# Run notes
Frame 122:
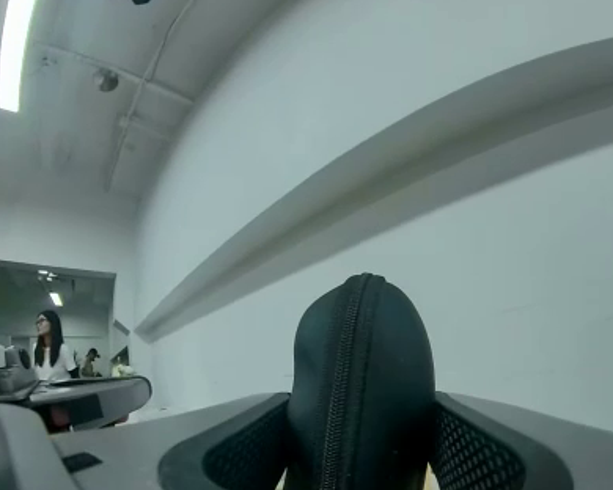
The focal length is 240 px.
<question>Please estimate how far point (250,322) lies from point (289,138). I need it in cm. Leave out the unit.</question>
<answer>71.6</answer>
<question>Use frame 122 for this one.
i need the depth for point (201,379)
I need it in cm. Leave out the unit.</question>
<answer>127.0</answer>
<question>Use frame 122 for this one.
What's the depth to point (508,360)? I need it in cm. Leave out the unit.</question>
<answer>33.6</answer>
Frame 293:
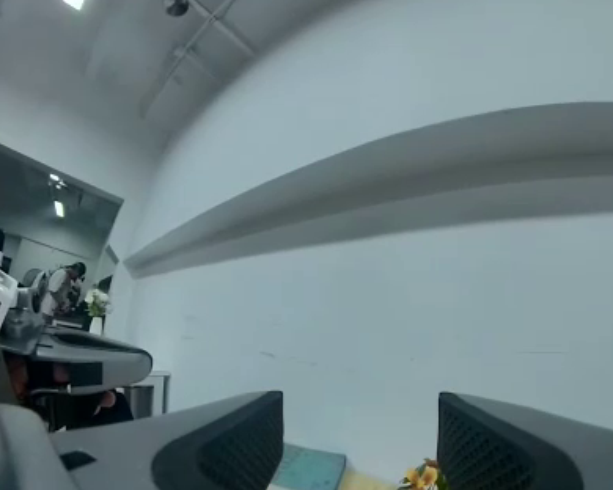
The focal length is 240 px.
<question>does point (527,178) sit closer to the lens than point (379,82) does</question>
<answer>Yes</answer>
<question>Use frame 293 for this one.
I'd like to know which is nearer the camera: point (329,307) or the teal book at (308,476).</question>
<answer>teal book at (308,476)</answer>
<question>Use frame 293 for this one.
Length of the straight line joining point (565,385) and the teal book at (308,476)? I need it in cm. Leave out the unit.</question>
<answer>52.4</answer>
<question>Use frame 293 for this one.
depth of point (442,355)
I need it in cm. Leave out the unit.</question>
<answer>39.0</answer>
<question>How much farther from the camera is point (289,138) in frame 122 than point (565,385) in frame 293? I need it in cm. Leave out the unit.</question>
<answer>50.6</answer>
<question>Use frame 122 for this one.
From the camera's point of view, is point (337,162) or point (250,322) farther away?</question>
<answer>point (250,322)</answer>
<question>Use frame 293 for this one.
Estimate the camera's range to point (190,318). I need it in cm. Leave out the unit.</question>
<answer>114.3</answer>
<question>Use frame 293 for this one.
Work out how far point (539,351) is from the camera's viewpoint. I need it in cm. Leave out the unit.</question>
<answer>27.1</answer>
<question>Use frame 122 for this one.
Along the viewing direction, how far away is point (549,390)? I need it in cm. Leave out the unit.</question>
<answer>25.9</answer>
